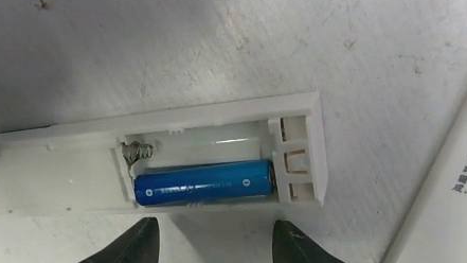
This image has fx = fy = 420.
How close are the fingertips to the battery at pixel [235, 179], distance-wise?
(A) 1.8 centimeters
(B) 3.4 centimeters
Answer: B
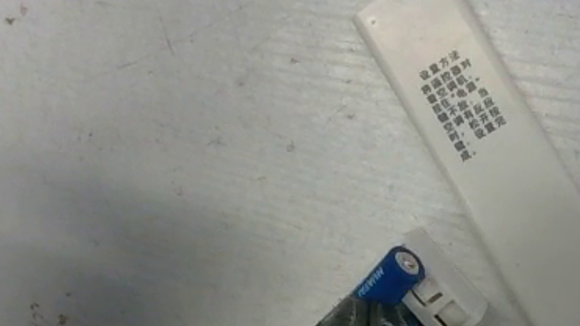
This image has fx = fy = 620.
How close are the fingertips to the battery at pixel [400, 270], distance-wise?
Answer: 1.5 centimeters
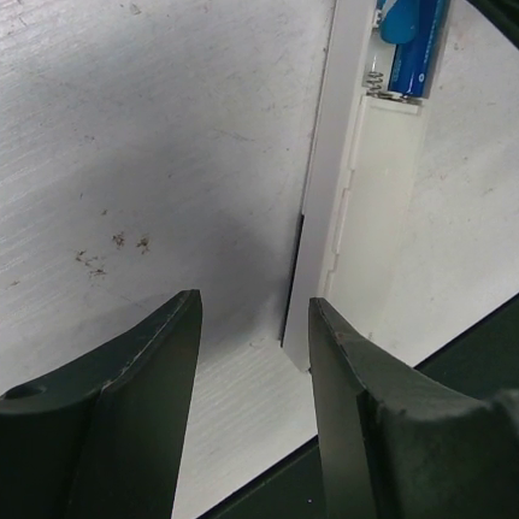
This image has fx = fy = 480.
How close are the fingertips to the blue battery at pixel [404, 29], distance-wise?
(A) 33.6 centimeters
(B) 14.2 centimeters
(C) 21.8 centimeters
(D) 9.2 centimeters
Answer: D
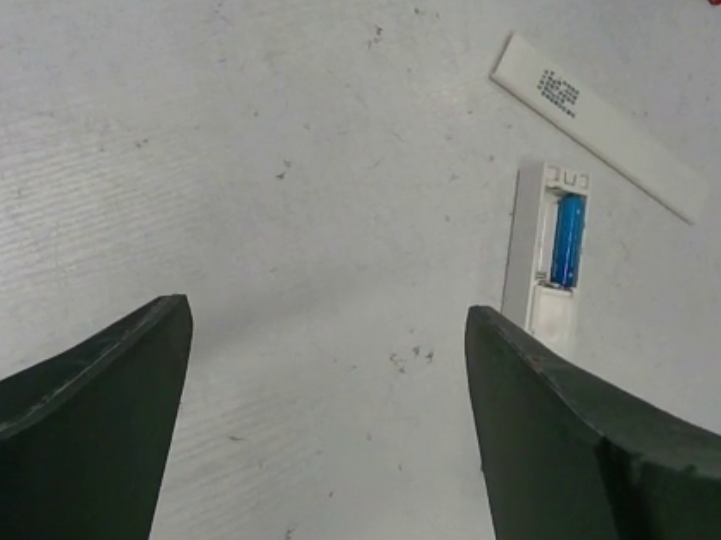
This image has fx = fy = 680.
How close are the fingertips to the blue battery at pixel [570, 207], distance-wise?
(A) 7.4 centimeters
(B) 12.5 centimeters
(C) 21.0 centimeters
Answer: C
